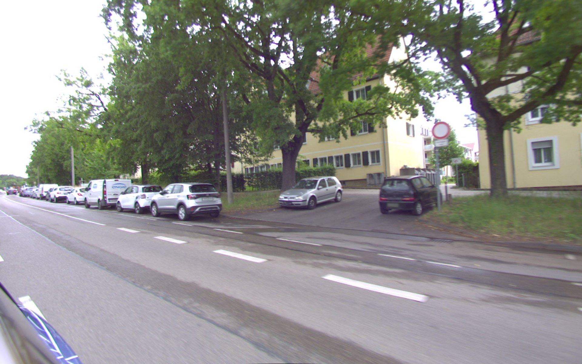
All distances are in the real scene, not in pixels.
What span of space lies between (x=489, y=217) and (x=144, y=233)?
1062 centimetres

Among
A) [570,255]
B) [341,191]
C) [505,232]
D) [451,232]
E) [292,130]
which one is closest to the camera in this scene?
[570,255]

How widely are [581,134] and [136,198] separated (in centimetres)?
2519

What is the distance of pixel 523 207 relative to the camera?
32.2 ft

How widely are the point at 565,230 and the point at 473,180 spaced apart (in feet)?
62.6

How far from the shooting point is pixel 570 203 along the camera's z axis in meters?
10.2

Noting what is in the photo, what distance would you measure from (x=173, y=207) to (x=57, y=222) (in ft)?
19.3

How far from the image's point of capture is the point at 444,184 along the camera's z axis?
533 inches

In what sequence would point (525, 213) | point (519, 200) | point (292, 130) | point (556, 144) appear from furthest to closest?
point (556, 144)
point (292, 130)
point (519, 200)
point (525, 213)

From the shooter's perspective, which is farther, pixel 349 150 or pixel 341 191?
pixel 349 150

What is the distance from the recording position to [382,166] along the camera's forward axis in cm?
2673

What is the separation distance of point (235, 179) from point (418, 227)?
897 inches

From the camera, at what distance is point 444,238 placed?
7.77 meters

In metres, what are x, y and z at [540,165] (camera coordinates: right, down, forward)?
(15.79, -0.92, 18.78)

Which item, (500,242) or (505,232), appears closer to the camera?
(500,242)

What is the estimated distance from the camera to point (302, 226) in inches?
429

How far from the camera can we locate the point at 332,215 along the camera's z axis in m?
13.1

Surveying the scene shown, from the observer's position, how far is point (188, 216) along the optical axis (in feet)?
40.1

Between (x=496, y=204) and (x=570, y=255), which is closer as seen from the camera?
(x=570, y=255)

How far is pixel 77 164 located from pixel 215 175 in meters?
37.6

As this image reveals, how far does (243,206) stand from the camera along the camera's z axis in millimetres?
15906

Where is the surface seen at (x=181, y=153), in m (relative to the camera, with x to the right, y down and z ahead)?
(-6.16, -1.55, 17.71)

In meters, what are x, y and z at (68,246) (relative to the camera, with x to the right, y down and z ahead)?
(-5.89, 1.71, 8.18)
